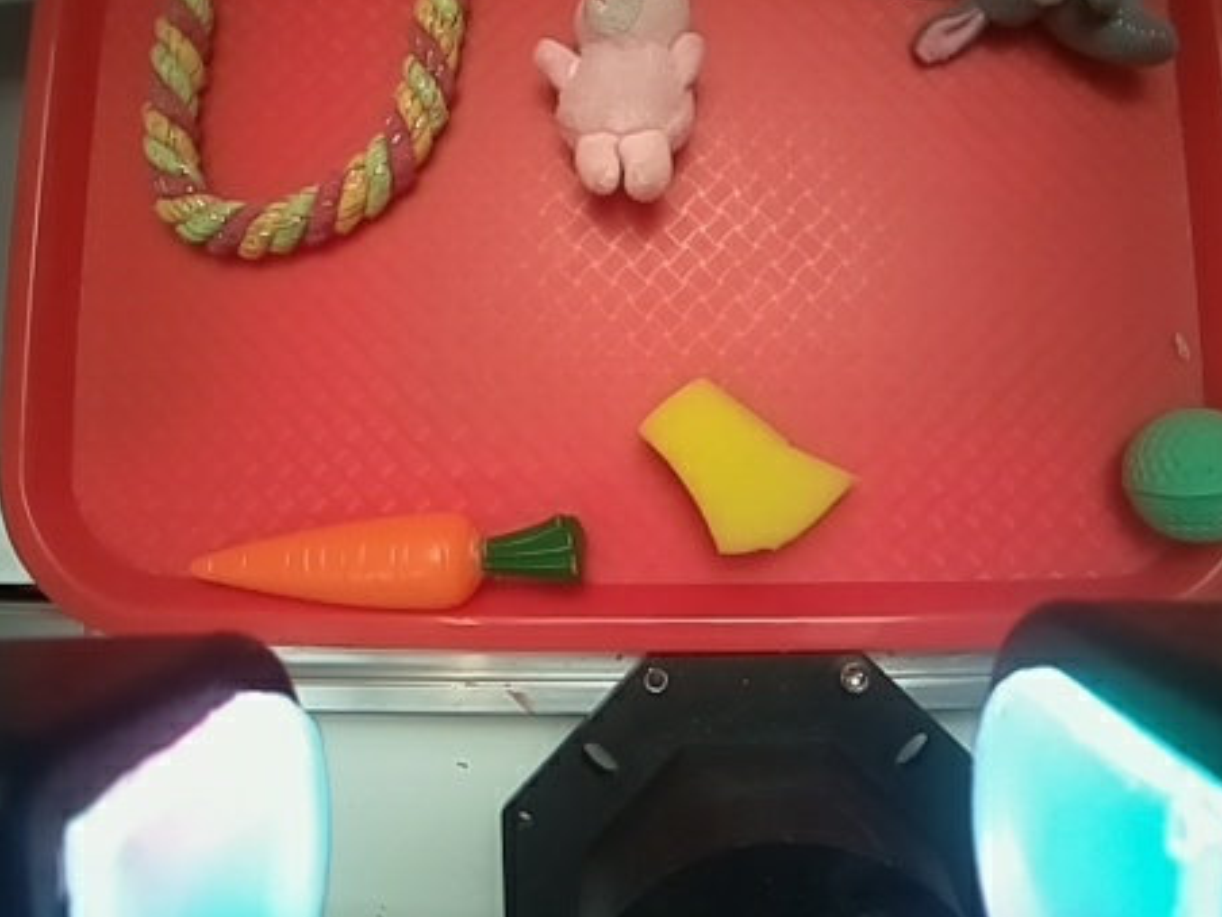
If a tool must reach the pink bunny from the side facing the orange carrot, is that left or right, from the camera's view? Left.
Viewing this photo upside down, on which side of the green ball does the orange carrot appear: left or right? Right.
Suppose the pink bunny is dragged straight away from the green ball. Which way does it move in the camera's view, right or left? Left.
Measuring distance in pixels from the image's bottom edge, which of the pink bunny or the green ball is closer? The green ball.
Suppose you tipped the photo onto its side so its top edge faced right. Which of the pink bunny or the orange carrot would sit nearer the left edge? The orange carrot.
